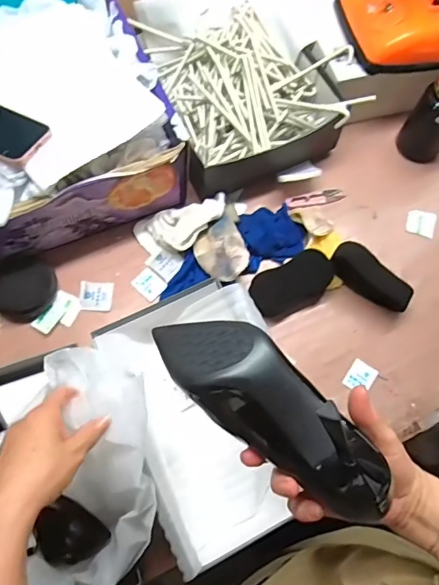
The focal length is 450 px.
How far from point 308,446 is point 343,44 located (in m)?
0.652

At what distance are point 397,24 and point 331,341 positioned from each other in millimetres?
483

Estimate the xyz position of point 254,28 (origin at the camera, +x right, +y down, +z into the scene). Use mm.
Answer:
(60, -450, 775)

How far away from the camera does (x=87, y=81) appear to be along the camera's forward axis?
621mm

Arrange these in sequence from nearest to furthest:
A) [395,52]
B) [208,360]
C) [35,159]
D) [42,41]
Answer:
[208,360], [35,159], [42,41], [395,52]

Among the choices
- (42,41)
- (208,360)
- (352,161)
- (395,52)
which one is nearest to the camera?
(208,360)

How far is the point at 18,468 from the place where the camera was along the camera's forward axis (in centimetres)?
33.9

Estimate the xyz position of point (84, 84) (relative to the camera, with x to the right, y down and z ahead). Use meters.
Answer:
(-0.186, -0.287, 0.620)

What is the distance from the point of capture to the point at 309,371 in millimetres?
649

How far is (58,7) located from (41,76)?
0.327 ft

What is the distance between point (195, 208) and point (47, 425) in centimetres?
40.9

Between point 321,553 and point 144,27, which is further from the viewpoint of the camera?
point 144,27

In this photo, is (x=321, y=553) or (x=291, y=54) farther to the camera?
(x=291, y=54)

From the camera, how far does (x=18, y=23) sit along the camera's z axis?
1.998ft

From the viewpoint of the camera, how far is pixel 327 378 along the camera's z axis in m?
0.646

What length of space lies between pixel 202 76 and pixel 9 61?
11.51 inches

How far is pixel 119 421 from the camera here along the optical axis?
438 mm

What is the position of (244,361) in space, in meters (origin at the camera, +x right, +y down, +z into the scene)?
(0.020, 0.055, 0.356)

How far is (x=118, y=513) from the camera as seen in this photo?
0.522 metres

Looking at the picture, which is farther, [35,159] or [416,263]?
[416,263]

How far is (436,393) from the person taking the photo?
2.125 ft

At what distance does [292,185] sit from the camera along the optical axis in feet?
2.516
